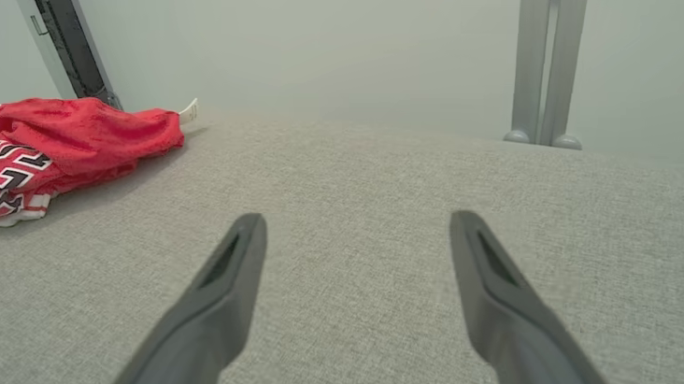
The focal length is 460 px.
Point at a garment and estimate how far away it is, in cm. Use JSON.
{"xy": [68, 142], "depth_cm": 36.0}
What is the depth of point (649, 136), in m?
0.604
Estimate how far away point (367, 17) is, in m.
0.719
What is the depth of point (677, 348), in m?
0.200
